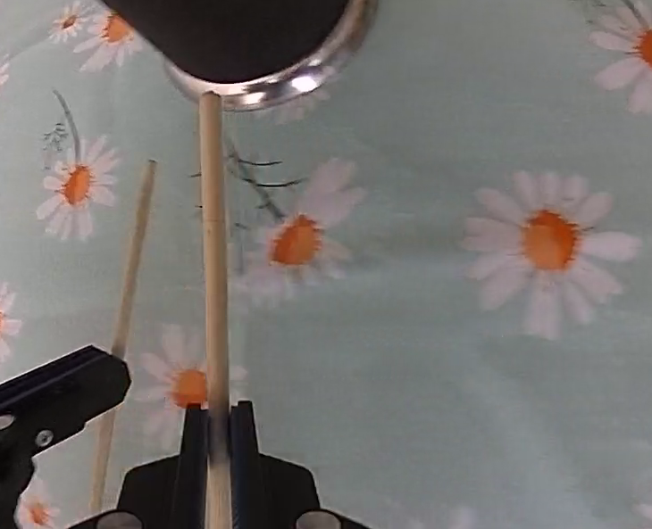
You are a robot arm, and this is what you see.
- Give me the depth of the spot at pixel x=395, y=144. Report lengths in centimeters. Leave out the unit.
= 21.6
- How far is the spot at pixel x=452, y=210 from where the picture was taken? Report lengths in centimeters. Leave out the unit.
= 20.2
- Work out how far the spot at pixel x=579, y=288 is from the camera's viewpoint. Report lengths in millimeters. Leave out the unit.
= 180
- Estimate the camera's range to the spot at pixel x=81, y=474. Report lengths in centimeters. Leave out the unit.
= 22.9
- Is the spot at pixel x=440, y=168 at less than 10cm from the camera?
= No.
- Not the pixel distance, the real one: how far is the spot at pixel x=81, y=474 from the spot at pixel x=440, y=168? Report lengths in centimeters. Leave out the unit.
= 21.1
